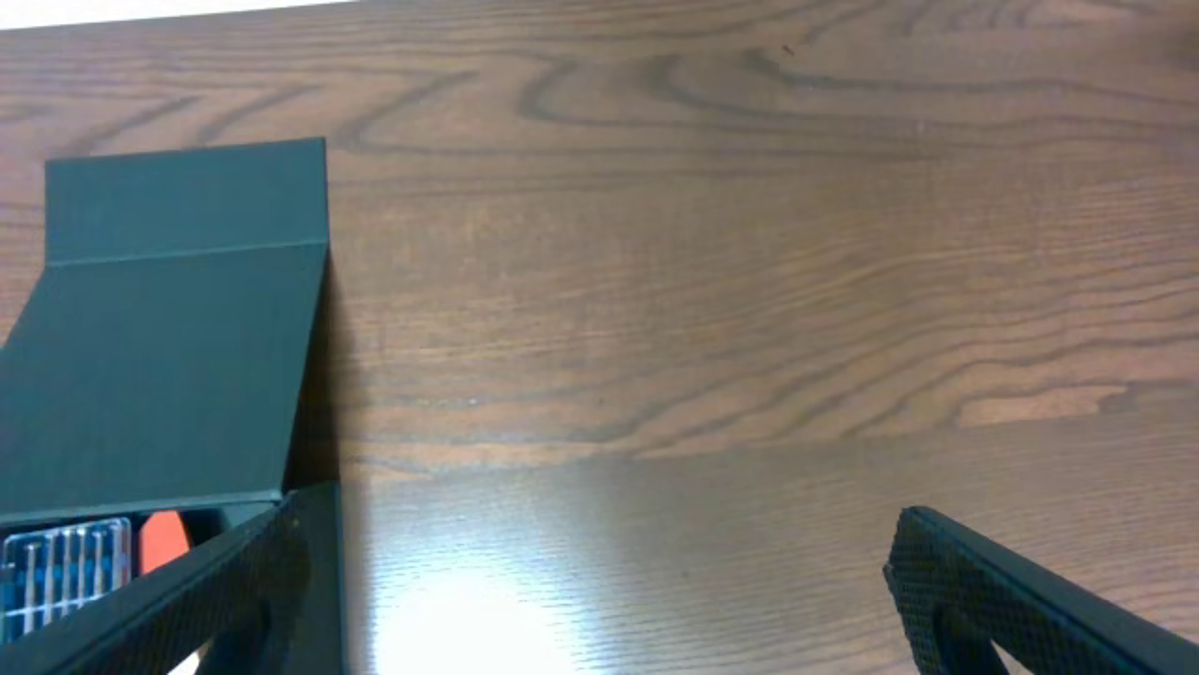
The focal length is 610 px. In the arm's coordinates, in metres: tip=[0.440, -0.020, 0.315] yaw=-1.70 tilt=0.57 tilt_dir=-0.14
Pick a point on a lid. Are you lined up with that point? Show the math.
Lid: pixel (156, 349)
Spot straight below the gripper: (592, 452)
Gap right in the image ≈ -0.281 m
Gap up in the image ≈ 0.063 m
Image right, in the arm's axes = (cos(yaw), sin(yaw)) = (cos(-1.70), sin(-1.70)) = (-0.129, -0.992)
Image up, in the arm's axes = (-sin(yaw), cos(yaw)) = (0.992, -0.129)
Move = gap right · image right + gap up · image up = -0.281 · (-0.129, -0.992) + 0.063 · (0.992, -0.129) = (0.099, 0.271) m
Target = tip + move = (0.440, -0.020) + (0.099, 0.271) = (0.539, 0.251) m
Distance to move = √(0.099² + 0.271²) = 0.289 m
Lined up (within 0.02 m)? 0.289 ≥ 0.02, so no
